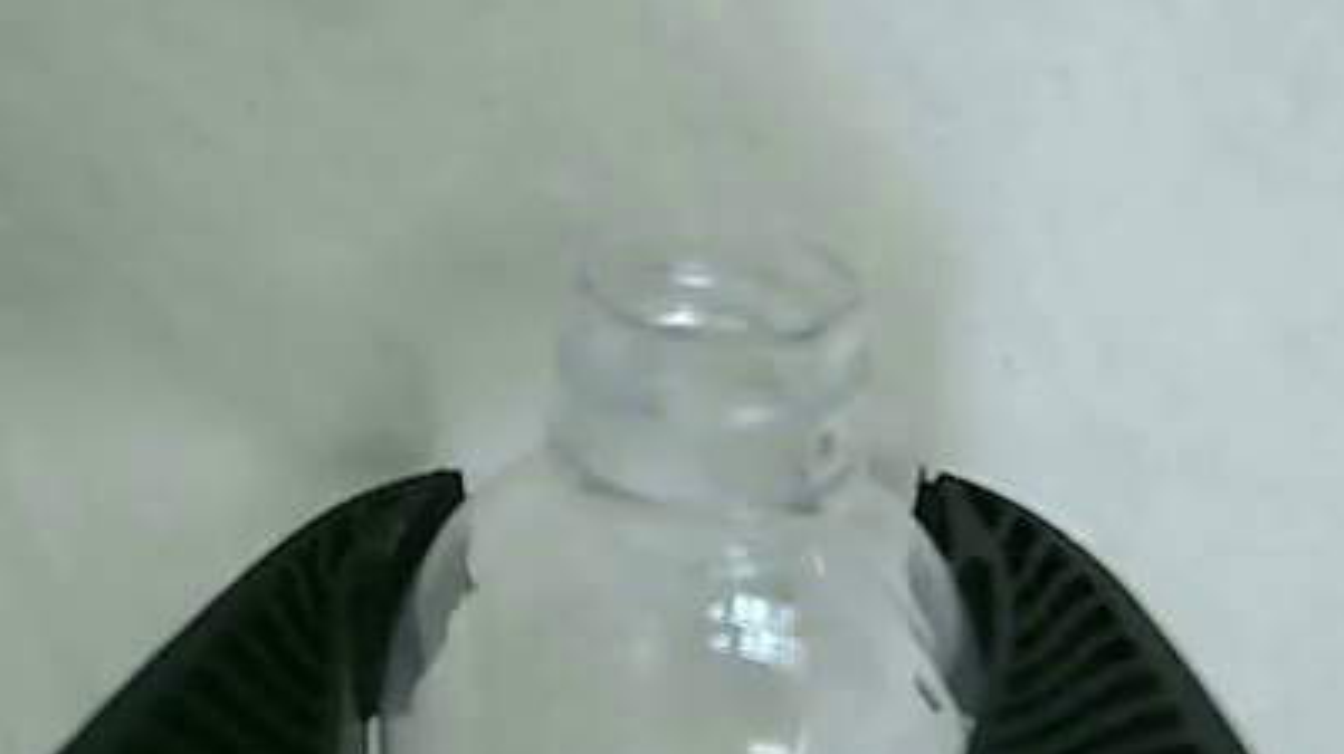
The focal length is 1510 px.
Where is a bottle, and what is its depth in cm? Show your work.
Location: (675, 725)
Endpoints: (387, 678), (970, 684)
Span in pixels = sqrt((970 - 387)^2 + (684 - 678)^2) = 583 px
True span ≈ 4.2 cm
Distance from the camera = focal length * true span / span in pixels = 1510 * 4.2 / 583 = 10.9 cm
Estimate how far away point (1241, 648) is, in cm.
13.4
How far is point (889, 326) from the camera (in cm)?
12.2
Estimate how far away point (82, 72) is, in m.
0.12
